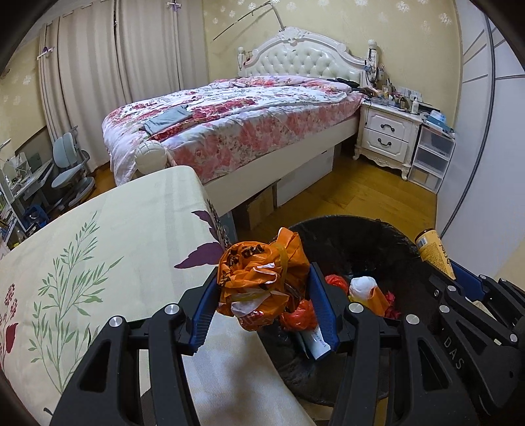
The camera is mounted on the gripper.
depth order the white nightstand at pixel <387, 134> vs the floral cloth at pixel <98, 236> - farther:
the white nightstand
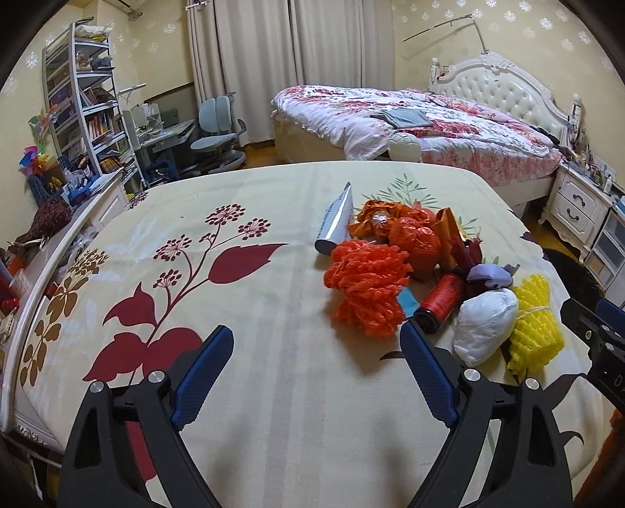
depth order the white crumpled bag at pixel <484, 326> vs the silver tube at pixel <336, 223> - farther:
the silver tube
